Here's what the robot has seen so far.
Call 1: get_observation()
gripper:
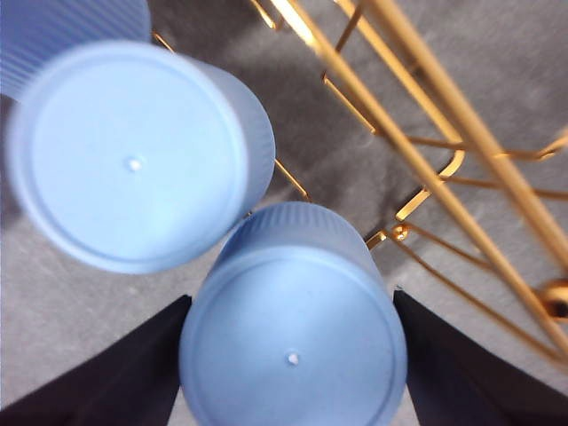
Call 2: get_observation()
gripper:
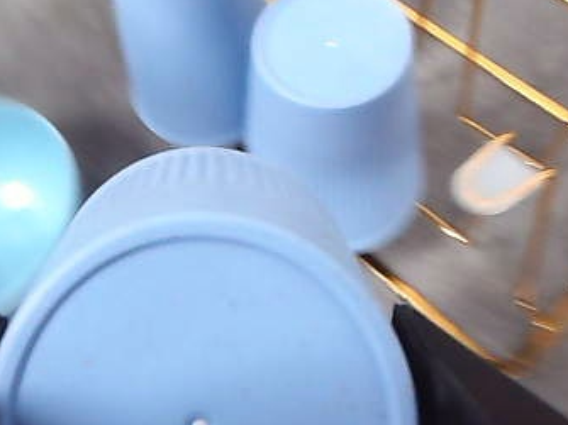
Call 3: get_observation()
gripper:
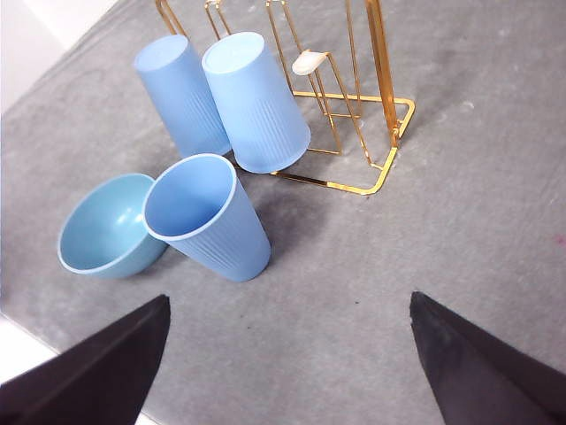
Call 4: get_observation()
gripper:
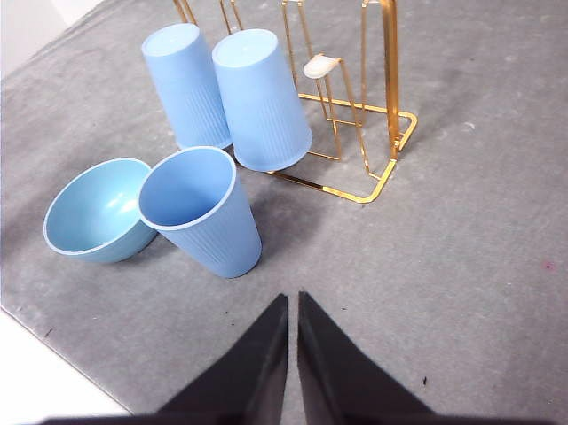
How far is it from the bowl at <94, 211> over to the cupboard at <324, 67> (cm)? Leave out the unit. 30
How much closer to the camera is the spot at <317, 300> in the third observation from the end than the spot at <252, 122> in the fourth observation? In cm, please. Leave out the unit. 25
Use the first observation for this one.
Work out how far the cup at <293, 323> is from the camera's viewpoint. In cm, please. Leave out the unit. 10
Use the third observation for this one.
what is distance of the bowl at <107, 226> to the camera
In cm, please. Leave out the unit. 44
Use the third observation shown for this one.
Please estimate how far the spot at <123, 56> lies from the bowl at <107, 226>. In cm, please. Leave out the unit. 49
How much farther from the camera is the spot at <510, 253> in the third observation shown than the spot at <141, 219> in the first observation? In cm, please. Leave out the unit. 18
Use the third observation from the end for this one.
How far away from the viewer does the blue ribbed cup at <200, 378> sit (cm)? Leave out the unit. 10
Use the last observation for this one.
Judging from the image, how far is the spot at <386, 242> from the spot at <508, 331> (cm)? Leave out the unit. 12
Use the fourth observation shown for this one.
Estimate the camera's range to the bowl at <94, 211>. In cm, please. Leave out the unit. 44
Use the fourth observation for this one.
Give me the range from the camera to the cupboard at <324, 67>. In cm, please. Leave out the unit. 30
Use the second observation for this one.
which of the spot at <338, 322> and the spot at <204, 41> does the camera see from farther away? spot at <204, 41>
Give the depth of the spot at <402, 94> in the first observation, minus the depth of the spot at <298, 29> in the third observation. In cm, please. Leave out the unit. -34
